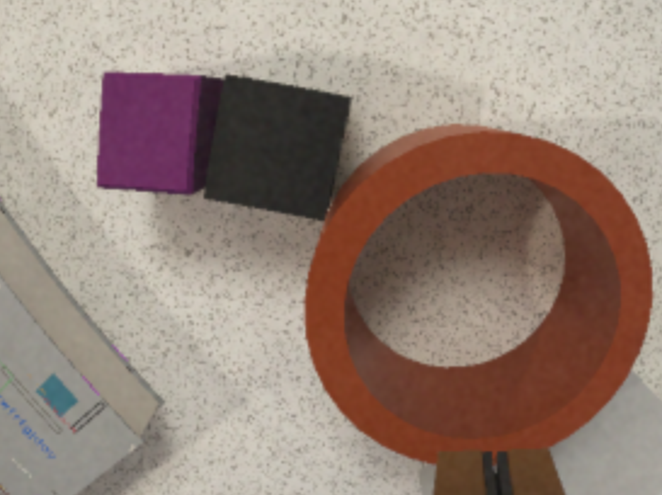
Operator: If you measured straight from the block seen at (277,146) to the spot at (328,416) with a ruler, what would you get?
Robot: 106 mm
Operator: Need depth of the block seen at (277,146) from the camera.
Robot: 152 mm
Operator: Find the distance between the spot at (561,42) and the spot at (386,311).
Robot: 109 mm
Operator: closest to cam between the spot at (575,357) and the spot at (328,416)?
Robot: the spot at (575,357)
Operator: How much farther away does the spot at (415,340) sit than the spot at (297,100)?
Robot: 51 mm
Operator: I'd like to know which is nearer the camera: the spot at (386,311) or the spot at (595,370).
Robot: the spot at (595,370)
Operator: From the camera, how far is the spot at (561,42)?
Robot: 171 mm
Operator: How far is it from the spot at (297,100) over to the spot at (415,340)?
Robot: 96 mm
